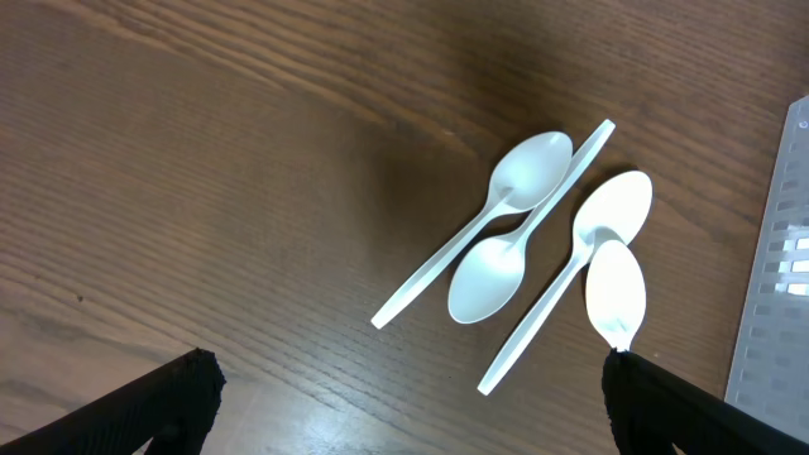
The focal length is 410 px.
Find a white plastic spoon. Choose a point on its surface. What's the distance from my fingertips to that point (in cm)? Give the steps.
Where the fingertips would meet: at (402, 373), depth ≈ 9.5 cm
White plastic spoon: at (616, 288), depth ≈ 25.1 cm
Forward = object depth - fingertip depth = 25.1 - 9.5 = 15.6 cm
Right of the fingertips ≈ 13.0 cm
Down from the fingertips ≈ 0.4 cm
Total distance = sqrt(forward^2 + right^2 + down^2) = sqrt(15.6^2 + 13.0^2 + 0.4^2) = 20.3 cm
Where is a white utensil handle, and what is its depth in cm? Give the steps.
Location: (526, 330)
Opposite edges: (481, 392), (581, 255)
Span in pixels = sqrt((581 - 481)^2 + (392 - 255)^2) = 170 px
Real span ≈ 10.6 cm
Distance = focal length * real span / span in pixels = 410 * 10.6 / 170 = 25.6 cm
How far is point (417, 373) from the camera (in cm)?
25.4
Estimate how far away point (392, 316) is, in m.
0.258
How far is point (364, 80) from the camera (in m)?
0.276
